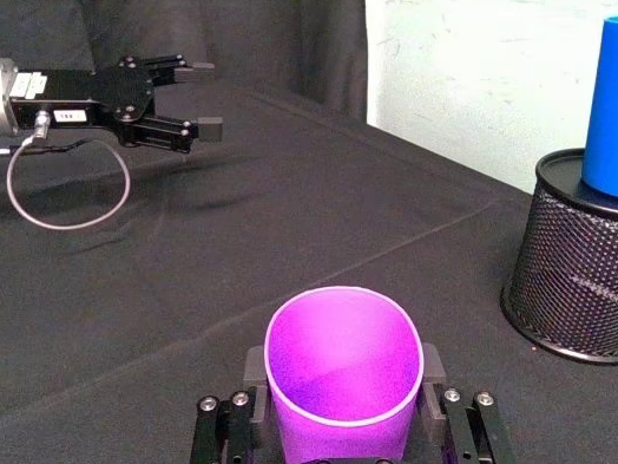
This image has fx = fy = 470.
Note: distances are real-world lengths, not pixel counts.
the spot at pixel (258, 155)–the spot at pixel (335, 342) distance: 385 mm
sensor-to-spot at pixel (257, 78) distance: 870 mm
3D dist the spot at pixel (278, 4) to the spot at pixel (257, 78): 137 mm
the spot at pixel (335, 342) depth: 175 mm
